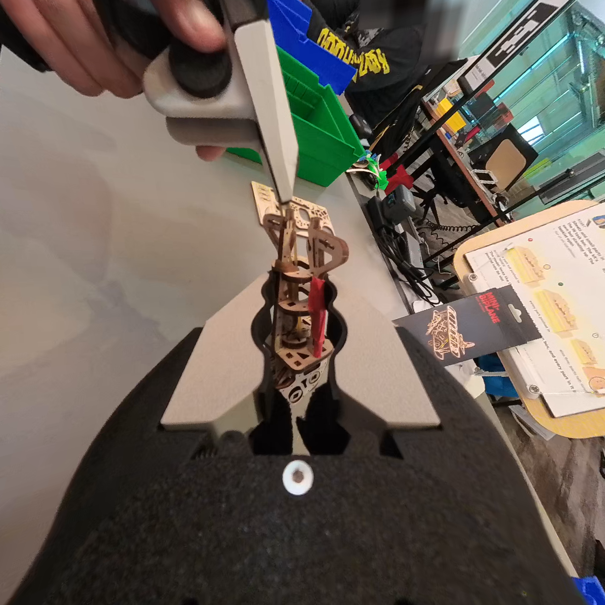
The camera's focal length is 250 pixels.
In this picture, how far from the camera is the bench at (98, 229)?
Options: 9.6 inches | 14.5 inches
9.6 inches

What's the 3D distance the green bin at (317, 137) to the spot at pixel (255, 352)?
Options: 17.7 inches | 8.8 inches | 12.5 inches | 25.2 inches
17.7 inches

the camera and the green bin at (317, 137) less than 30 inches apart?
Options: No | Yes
Yes

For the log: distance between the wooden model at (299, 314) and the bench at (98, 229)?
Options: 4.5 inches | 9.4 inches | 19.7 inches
9.4 inches

